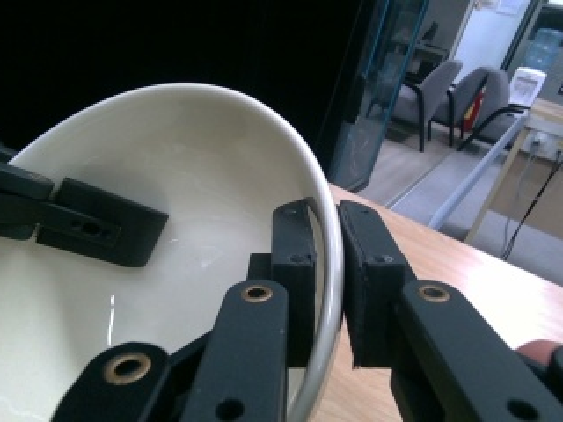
I'm wondering how far the spot at (544,50) is from the spot at (482,37). Answer in m. Reply in plain English.
=> Approximately 0.59 m.
For the spot at (482,37) and the spot at (479,167), which is farther from the camera? Reply in plain English.
=> The spot at (482,37), by depth.
Please compute the straight-line distance between the spot at (526,218) and the spot at (479,167). Answer in m. Reply in plain English.
=> roughly 0.33 m
Looking at this photo, what's the depth of the spot at (438,218) in m? Reply in plain English.
=> Approximately 1.79 m.
What's the depth of the spot at (87,145) in this frame in m? Reply in plain English.
=> Somewhere near 0.15 m.
Distance of the spot at (87,145) relative to the spot at (532,48) in m? Reply in plain English.
=> About 4.52 m, straight-line.
Answer this for the image: the spot at (532,48) closer to the camera than the spot at (526,218)? (Y/N)
=> N
